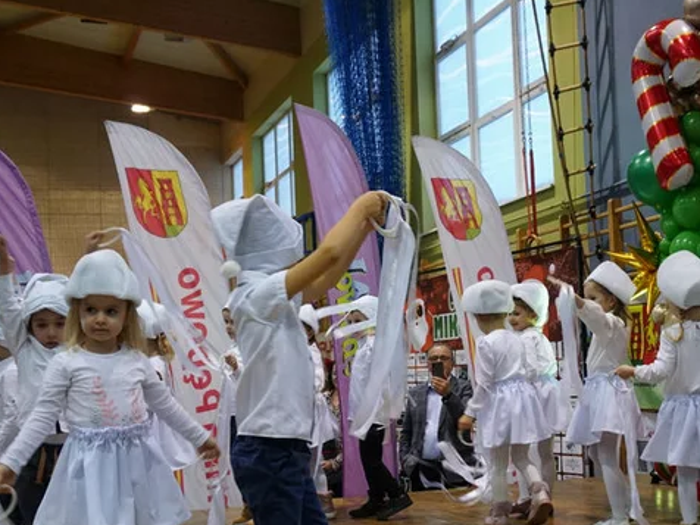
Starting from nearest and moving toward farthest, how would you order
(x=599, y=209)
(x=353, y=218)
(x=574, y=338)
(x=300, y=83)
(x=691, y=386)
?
(x=353, y=218), (x=691, y=386), (x=574, y=338), (x=599, y=209), (x=300, y=83)

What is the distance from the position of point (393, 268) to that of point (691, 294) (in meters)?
2.23

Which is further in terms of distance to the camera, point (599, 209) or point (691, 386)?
point (599, 209)

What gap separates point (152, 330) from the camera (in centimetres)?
556

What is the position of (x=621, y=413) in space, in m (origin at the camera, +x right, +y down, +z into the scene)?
(1.51, 0.84, 5.33)

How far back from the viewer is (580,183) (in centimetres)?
882

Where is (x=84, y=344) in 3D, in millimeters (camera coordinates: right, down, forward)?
(-897, 283, 3318)

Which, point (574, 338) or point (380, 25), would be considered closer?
point (574, 338)

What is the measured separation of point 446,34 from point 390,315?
366 inches

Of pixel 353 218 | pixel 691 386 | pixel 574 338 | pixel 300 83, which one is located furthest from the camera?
pixel 300 83

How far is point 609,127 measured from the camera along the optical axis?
842 centimetres

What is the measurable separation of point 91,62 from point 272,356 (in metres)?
16.1

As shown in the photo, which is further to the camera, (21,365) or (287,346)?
(21,365)

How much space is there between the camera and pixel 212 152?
67.4 feet

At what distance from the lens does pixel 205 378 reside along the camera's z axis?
711 centimetres

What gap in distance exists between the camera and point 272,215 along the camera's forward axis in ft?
9.98

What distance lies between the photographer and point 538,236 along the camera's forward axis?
934 cm

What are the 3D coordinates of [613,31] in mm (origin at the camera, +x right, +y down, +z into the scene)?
(2251, -1950, 8426)

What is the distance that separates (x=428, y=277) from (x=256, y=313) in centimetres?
910

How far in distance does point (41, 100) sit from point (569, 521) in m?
16.0

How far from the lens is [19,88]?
62.8 feet

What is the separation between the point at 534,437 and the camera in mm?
5630

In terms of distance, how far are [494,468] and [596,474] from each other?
2785mm
